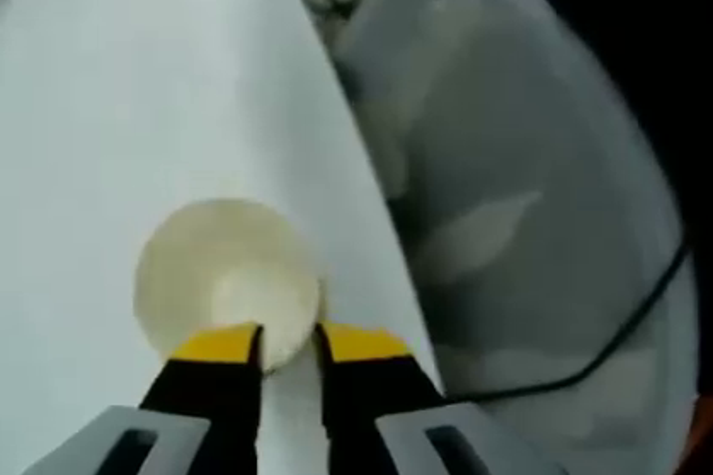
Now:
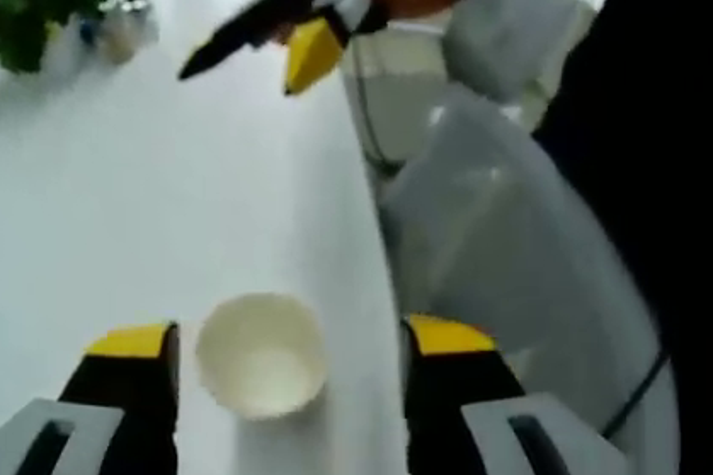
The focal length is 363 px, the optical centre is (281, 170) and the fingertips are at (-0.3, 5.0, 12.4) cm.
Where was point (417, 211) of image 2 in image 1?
[379, 53]
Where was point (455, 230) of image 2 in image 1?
[427, 67]
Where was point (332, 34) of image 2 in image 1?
out of view
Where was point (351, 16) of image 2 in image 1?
out of view
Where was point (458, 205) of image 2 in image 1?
[426, 39]
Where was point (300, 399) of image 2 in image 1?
[294, 332]
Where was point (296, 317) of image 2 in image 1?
[266, 226]
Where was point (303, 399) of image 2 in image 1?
[299, 331]
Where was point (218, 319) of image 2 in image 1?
[167, 234]
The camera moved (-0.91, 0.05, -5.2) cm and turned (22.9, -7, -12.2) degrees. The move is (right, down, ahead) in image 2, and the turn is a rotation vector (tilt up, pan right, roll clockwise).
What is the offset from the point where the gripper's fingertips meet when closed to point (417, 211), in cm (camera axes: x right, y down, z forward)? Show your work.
Match in image 1: (379, 53)
Lens distortion: too large to triangulate
Estimated depth ~ 33.6 cm
Right of the camera ~ 13.3 cm
Down from the camera ~ 4.0 cm
Offset = (right, down, depth) - fingertips = (13.3, 4.0, 33.6) - (-0.3, 5.0, 12.4) = (13.6, -1.0, 21.2) cm
Is that point where the fingertips would close? no
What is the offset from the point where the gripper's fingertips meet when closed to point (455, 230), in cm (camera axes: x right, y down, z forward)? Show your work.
Match in image 1: (427, 67)
Lens distortion: too large to triangulate
Estimated depth ~ 29.3 cm
Right of the camera ~ 15.4 cm
Down from the camera ~ 5.3 cm
Offset = (right, down, depth) - fingertips = (15.4, 5.3, 29.3) - (-0.3, 5.0, 12.4) = (15.7, 0.3, 16.9) cm
Is that point where the fingertips would close? no
